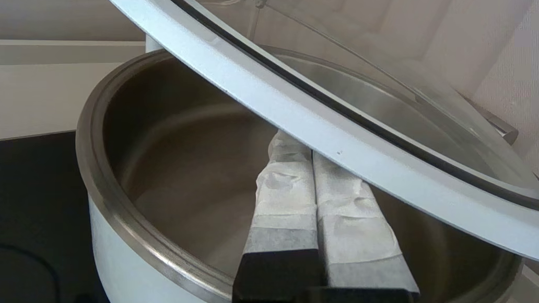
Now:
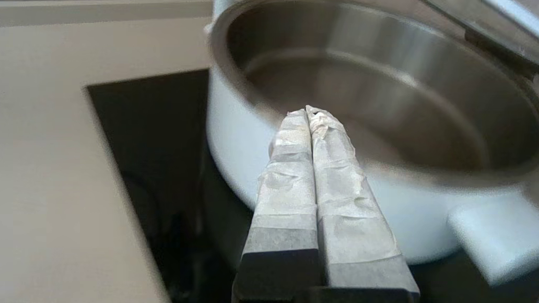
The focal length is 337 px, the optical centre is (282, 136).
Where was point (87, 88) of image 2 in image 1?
out of view
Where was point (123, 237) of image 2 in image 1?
out of view
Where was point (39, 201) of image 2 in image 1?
out of view
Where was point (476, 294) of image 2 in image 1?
out of view
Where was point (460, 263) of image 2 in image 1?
out of view
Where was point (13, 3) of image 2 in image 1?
out of view
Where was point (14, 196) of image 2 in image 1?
out of view
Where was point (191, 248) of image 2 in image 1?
out of view
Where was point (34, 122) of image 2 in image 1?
out of view
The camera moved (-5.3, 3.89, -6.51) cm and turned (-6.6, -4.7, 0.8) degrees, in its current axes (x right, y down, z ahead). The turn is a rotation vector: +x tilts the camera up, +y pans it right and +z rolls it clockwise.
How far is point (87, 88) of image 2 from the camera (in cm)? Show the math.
Match in image 1: out of view, so can't triangulate
Depth: about 38.0 cm
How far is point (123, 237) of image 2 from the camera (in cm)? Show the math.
Match in image 1: out of view, so can't triangulate
Depth: about 24.9 cm
